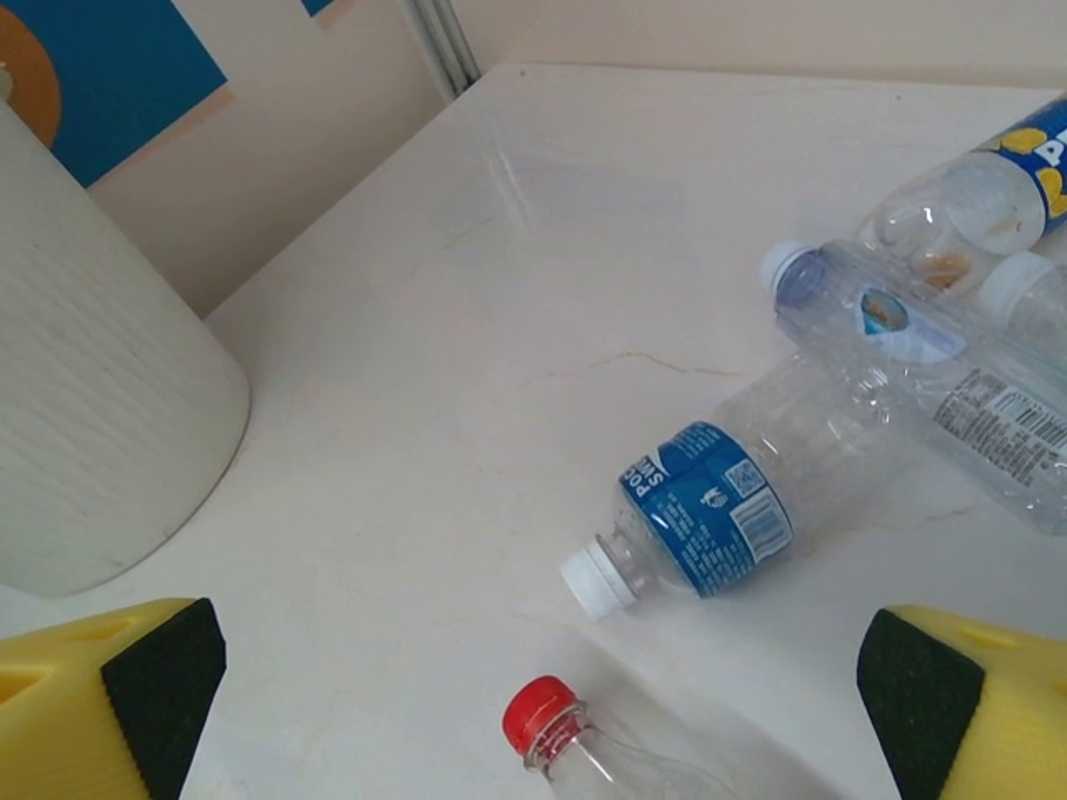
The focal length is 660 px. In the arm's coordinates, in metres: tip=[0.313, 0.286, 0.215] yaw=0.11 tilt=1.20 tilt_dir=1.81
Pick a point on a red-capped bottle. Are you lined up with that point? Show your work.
Red-capped bottle: pixel (559, 744)
Going straight down, the gripper lands: below the image
Gap right in the image ≈ -0.049 m
Gap up in the image ≈ 0.027 m
Image right, in the arm's axes = (cos(yaw), sin(yaw)) = (cos(0.11), sin(0.11)) = (0.994, 0.110)
Image up, in the arm's axes = (-sin(yaw), cos(yaw)) = (-0.110, 0.994)
Move = gap right * image right + gap up * image up = -0.049 * (0.994, 0.110) + 0.027 * (-0.110, 0.994) = (-0.052, 0.021) m
Goal = tip + move = (0.313, 0.286) + (-0.052, 0.021) = (0.261, 0.307) m
Distance to move = sqrt((-0.052)^2 + 0.021^2) = 0.056 m
Lined up (within 0.02 m)? 0.056 >= 0.02, so no
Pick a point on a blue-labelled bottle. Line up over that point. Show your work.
Blue-labelled bottle: pixel (709, 509)
Going straight down, the gripper lands: below the image
Gap right in the image ≈ 0.022 m
Gap up in the image ≈ 0.097 m
Image right, in the arm's axes = (cos(yaw), sin(yaw)) = (cos(0.11), sin(0.11)) = (0.994, 0.110)
Image up, in the arm's axes = (-sin(yaw), cos(yaw)) = (-0.110, 0.994)
Move = gap right * image right + gap up * image up = 0.022 * (0.994, 0.110) + 0.097 * (-0.110, 0.994) = (0.011, 0.099) m
Goal = tip + move = (0.313, 0.286) + (0.011, 0.099) = (0.324, 0.385) m
Distance to move = sqrt(0.011^2 + 0.099^2) = 0.100 m
Lined up already (within 0.02 m)? 0.100 >= 0.02, so no
